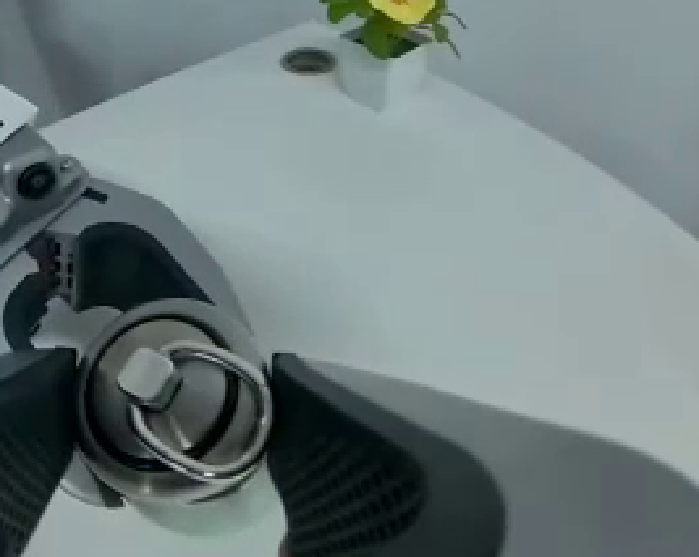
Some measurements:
farther target (the lid @ (174,401), the surface at (176,231)):
the surface at (176,231)
front-most of the surface at (383,6), the surface at (108,338):
the surface at (108,338)
the surface at (394,92) distance to camera:
374mm
distance camera to the surface at (218,257):
283mm
distance between the lid @ (174,401) and the surface at (328,438):
37mm
